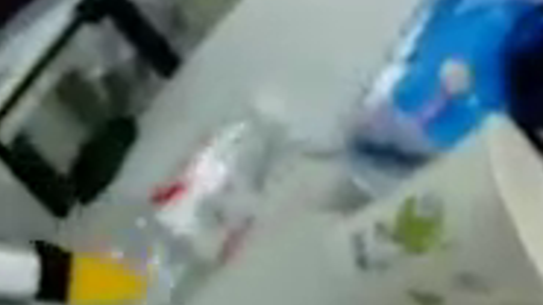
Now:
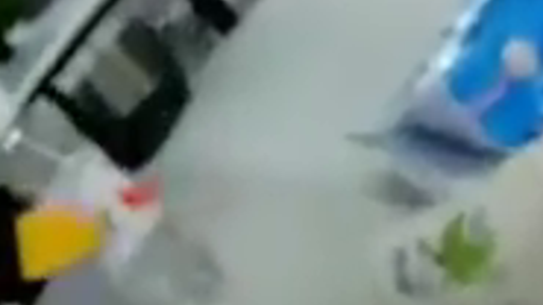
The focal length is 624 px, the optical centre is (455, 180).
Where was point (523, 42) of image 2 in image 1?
[458, 62]
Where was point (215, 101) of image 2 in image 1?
[166, 135]
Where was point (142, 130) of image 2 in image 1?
[89, 168]
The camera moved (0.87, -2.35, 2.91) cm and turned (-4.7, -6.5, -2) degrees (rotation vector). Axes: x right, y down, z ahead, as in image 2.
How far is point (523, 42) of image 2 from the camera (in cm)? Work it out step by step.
Same point in image 1: (458, 62)
Lens distortion: small
Corrected for the turn = (458, 62) rotated by (4.7, 6.5, 2) degrees = (535, 8)
Shift in y = 8 - 42 = -34 px
Pixels from centre = 8 - 180 = -172 px
Depth = (focal length * move down - pixels from centre * move ahead) / shift = (624 * (-2.35) - (-172) * 2.91) / (-34) = (-1466.4 - (-500.52)) / (-34) = -965.88 / (-34) = 28.4 cm
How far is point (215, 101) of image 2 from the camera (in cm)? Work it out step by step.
Same point in image 1: (166, 135)
Lens distortion: too large to triangulate
Estimated depth ~ 53.5 cm
